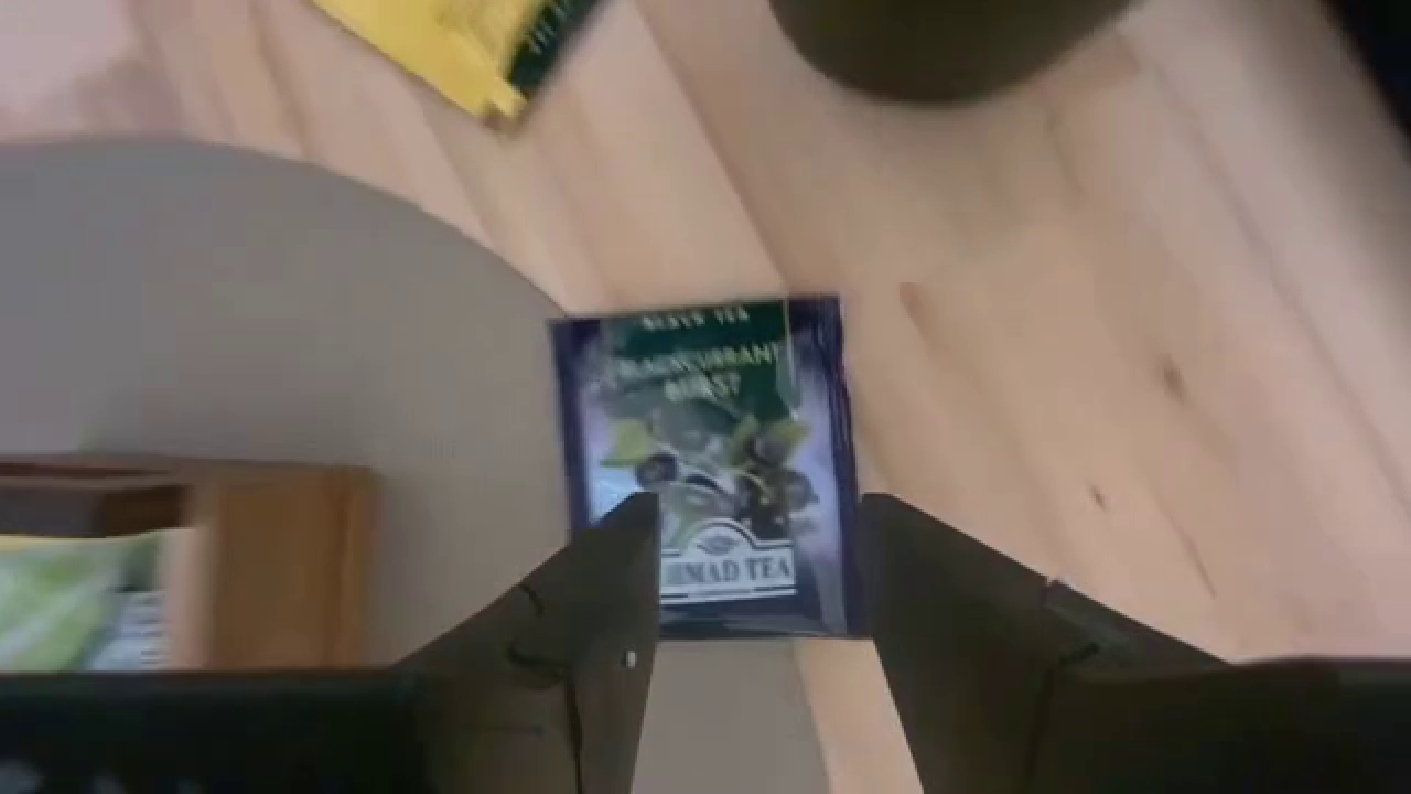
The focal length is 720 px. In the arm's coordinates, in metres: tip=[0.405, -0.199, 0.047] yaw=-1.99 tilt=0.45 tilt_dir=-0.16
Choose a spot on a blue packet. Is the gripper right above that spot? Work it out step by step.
Blue packet: at (704, 468)
Where the gripper would land: (776, 502)
Gap right in the picture ≈ -0.015 m
Gap up in the picture ≈ 0.007 m
Picture right, in the arm's axes = (cos(yaw), sin(yaw)) = (cos(-1.99), sin(-1.99)) = (-0.407, -0.913)
Picture up, in the arm's axes = (-sin(yaw), cos(yaw)) = (0.913, -0.407)
Move = gap right · picture right + gap up · picture up = -0.015 · (-0.407, -0.913) + 0.007 · (0.913, -0.407) = (0.012, 0.011) m
Target = tip + move = (0.405, -0.199) + (0.012, 0.011) = (0.417, -0.188) m
Length of the move = √(0.012² + 0.011²) = 0.016 m
Lined up (within 0.02 m)? 0.016 < 0.02, so yes
